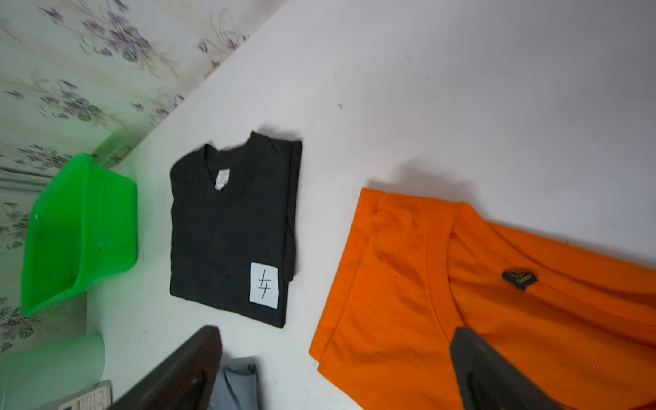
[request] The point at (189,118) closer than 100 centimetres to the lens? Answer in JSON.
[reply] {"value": true}
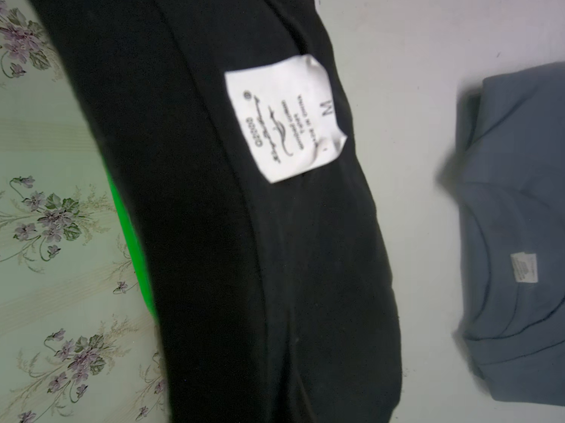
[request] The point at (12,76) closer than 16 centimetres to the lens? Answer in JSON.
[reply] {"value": false}
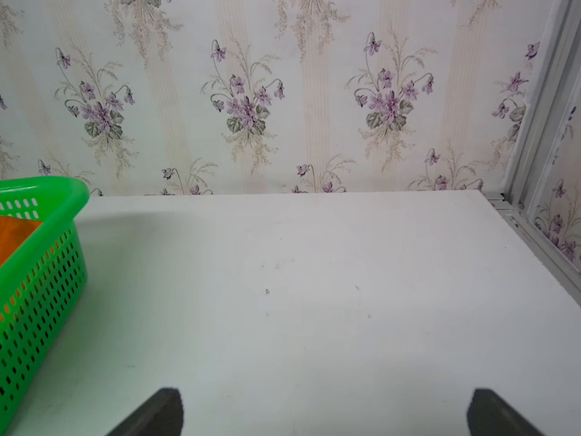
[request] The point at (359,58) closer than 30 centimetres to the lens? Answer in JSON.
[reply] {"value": false}
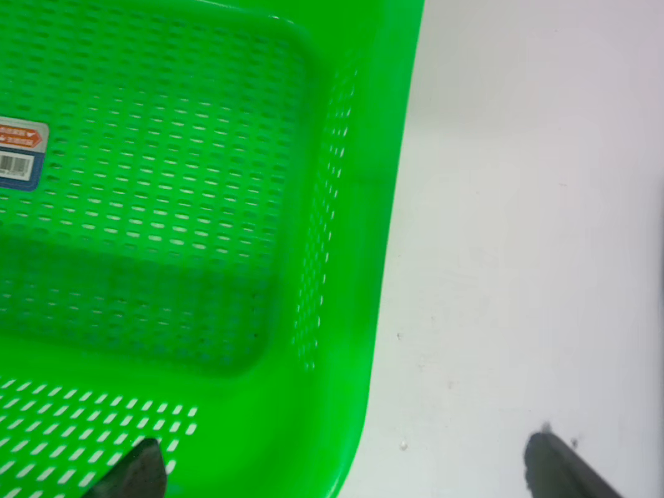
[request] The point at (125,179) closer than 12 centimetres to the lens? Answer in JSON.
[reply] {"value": false}
